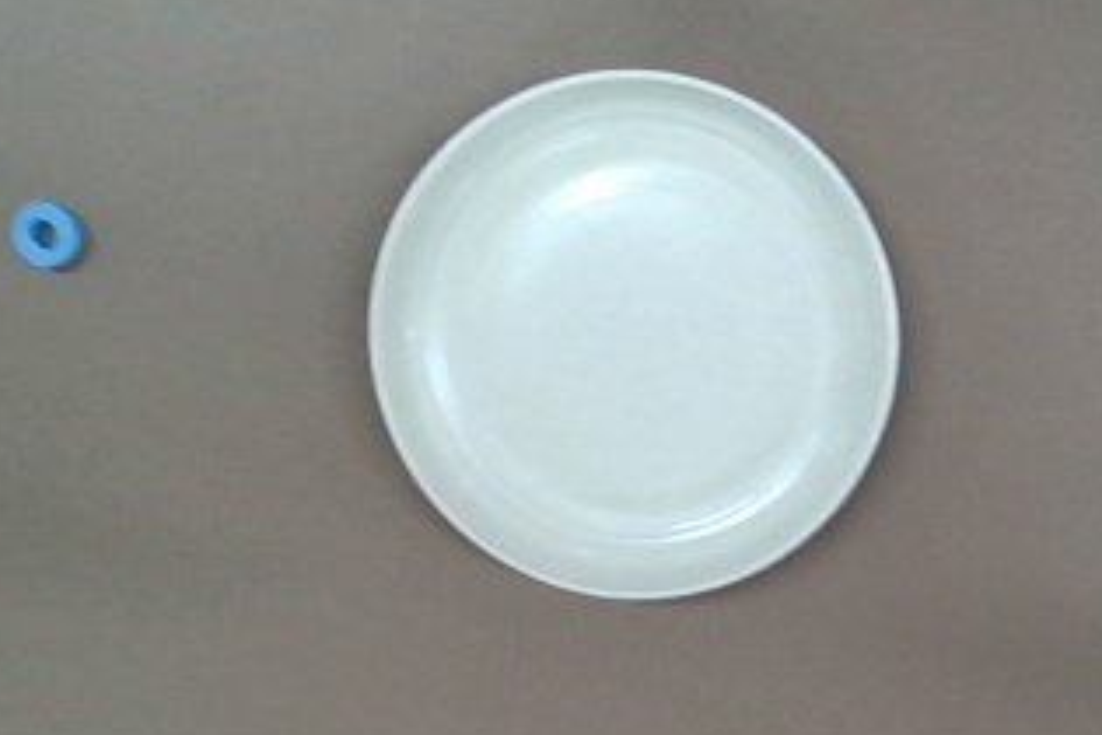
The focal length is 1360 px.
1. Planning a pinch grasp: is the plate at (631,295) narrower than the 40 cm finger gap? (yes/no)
Yes
